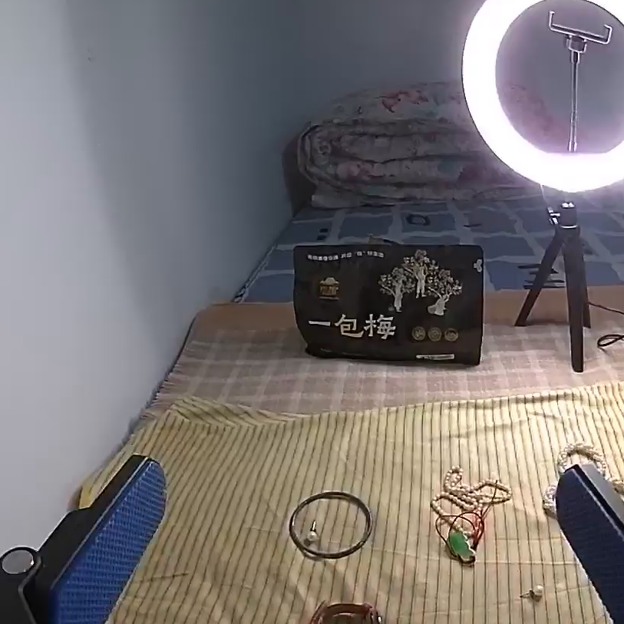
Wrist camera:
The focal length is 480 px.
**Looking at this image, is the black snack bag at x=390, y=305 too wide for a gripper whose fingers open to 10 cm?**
Yes.

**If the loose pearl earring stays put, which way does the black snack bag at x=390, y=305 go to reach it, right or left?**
Right.

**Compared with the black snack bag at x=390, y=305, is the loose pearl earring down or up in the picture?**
Down.

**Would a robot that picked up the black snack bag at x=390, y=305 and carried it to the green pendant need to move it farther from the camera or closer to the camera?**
Closer.

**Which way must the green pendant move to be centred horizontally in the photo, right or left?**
Left.

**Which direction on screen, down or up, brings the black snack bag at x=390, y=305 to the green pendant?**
Down.

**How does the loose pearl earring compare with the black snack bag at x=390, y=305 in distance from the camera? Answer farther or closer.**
Closer.

